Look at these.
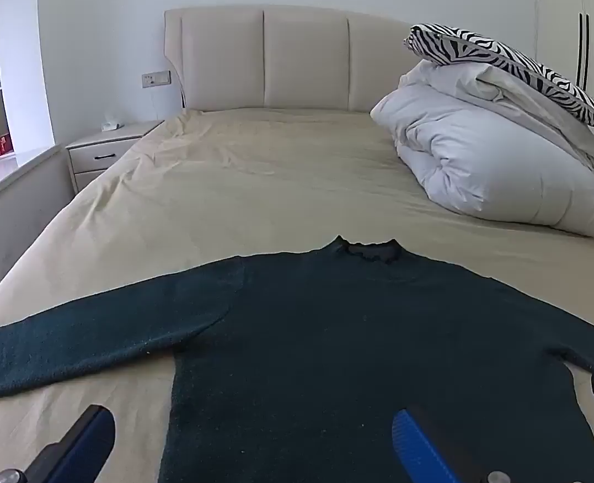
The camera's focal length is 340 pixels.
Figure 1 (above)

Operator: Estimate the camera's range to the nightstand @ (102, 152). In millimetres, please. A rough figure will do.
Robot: Approx. 1518 mm.
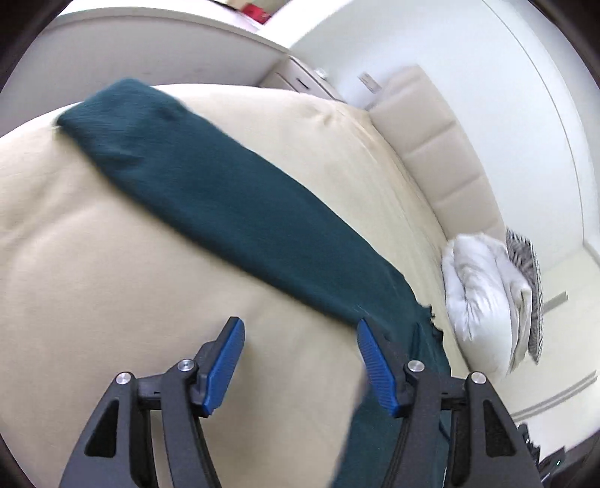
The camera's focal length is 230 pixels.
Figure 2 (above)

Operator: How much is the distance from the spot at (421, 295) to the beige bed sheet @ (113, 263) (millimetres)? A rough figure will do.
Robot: Approx. 532 mm.
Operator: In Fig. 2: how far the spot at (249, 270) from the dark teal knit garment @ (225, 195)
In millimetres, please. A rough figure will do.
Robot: Approx. 59 mm.
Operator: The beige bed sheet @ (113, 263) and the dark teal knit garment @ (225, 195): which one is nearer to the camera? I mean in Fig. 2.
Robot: The beige bed sheet.
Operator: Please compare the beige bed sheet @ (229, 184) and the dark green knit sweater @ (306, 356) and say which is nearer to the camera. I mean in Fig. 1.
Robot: The dark green knit sweater.
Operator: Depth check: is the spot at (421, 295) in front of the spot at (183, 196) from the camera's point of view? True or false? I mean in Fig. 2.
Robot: False.
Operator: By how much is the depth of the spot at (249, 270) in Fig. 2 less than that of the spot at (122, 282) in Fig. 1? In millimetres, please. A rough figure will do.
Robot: 245 mm.
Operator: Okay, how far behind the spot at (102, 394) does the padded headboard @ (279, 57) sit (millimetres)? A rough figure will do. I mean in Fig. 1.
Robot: Approx. 1330 mm.
